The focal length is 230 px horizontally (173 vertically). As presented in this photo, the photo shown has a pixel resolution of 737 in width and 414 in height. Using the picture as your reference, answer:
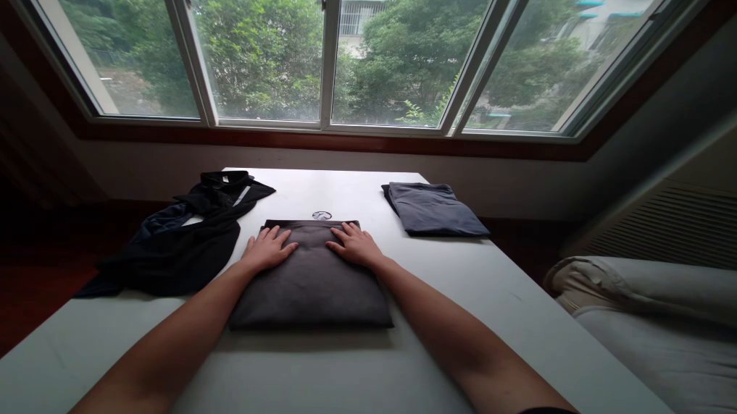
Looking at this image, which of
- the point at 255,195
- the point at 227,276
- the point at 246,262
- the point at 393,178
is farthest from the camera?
the point at 393,178

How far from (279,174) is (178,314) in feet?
2.514

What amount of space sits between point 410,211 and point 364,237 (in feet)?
0.771

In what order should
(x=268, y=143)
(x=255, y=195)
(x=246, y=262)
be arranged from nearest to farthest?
(x=246, y=262), (x=255, y=195), (x=268, y=143)

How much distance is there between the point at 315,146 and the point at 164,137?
988mm

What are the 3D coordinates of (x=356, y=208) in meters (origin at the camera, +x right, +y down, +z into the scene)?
(-0.043, 0.004, 0.778)

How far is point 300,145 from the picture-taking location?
1468mm

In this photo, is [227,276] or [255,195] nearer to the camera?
[227,276]

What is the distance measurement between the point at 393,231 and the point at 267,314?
0.429 metres

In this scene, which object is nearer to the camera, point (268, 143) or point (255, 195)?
point (255, 195)

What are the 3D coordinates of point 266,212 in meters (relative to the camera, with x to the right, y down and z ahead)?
(-0.323, 0.024, 0.668)

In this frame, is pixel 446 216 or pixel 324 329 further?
pixel 446 216

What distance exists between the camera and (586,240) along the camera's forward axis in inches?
77.32

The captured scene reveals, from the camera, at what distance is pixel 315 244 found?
53.5cm

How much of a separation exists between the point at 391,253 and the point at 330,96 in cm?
110.2

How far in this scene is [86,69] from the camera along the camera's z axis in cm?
97.0

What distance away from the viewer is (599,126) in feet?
5.420

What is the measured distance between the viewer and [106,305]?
0.326 meters

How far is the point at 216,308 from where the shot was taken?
30.7 centimetres

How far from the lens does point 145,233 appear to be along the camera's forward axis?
466 millimetres

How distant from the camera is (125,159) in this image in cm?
127.1

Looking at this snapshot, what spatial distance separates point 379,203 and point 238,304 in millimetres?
577

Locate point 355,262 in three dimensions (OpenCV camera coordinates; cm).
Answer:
(-2.9, 15.6, 48.3)
